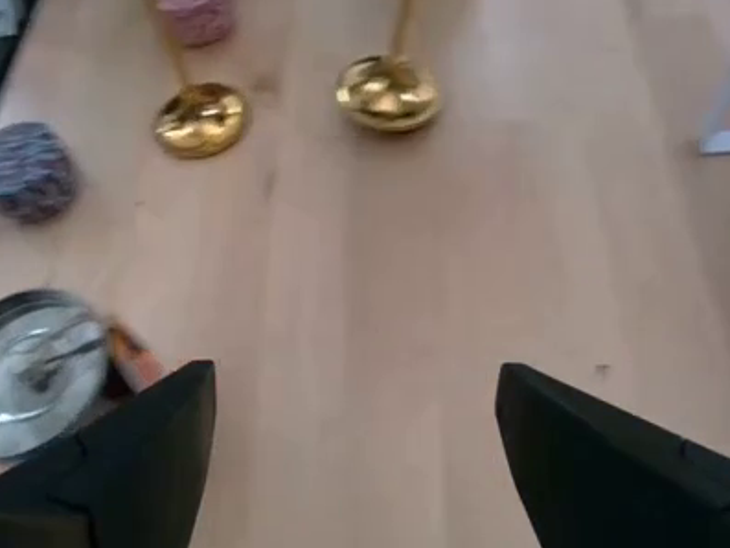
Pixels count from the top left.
Please tell me the depth of pixel column 221, row 201 as seen from the camera. I need it in cm.

37.3 cm

depth of pixel column 467, row 254
I need it in cm.

33.9 cm

I want to know how far pixel column 234, row 287 is from the camera. I need it in cm.

34.1 cm

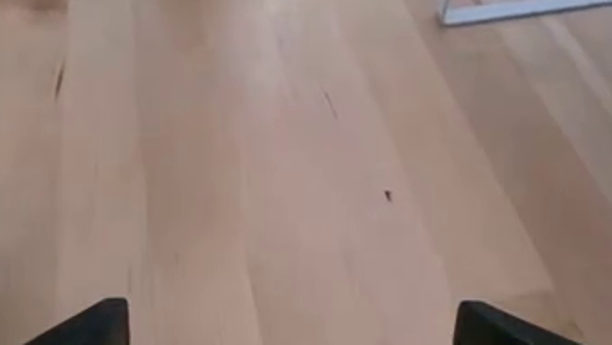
Please tell me the depth of pixel column 496, row 157 as seen from the camera. I need it in cm.

33.0 cm

depth of pixel column 173, row 8
I need it in cm.

41.3 cm

I want to know how far pixel column 69, row 126 is from the camera. I need it in cm.

33.5 cm

